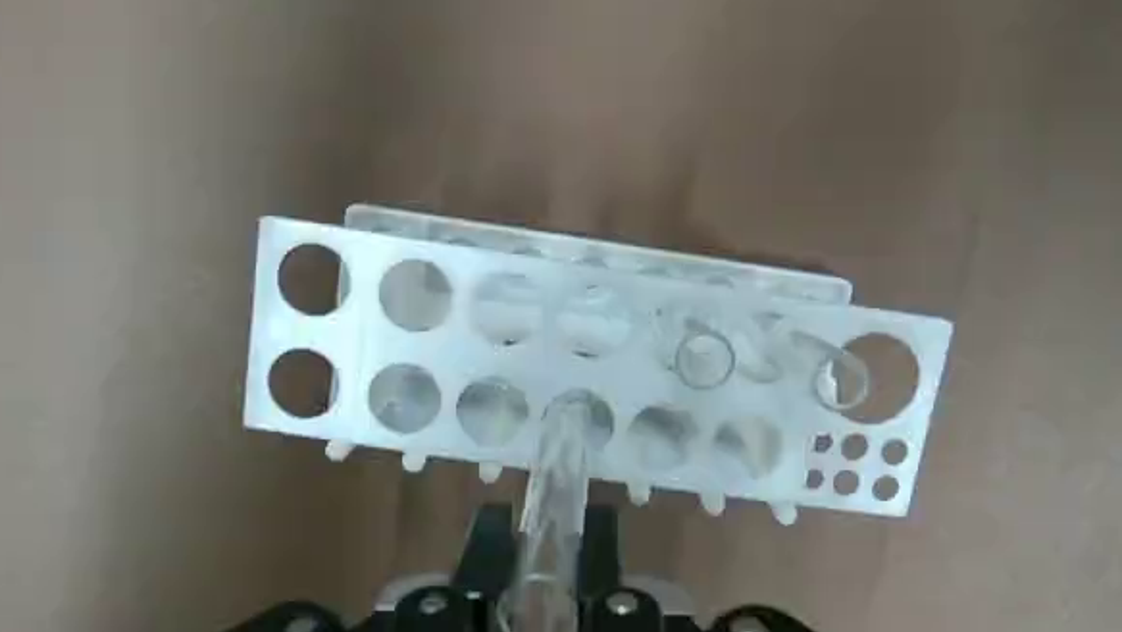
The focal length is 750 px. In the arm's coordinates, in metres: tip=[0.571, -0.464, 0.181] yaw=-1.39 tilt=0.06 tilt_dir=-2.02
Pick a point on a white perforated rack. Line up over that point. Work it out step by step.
White perforated rack: at (453, 342)
Going straight down, the gripper lands at: (550, 545)
Offset right in the picture ≈ -0.032 m
Offset up in the picture ≈ 0.026 m
Picture right, in the arm's axes = (cos(yaw), sin(yaw)) = (cos(-1.39), sin(-1.39)) = (0.180, -0.984)
Picture up, in the arm's axes = (-sin(yaw), cos(yaw)) = (0.984, 0.180)
Move = offset right × picture right + offset up × picture up = -0.032 × (0.180, -0.984) + 0.026 × (0.984, 0.180) = (0.020, 0.036) m
New position = tip + move = (0.571, -0.464) + (0.020, 0.036) = (0.591, -0.428) m
Length of the move = √(0.020² + 0.036²) = 0.041 m
Lined up already (within 0.02 m)? 0.041 ≥ 0.02, so no
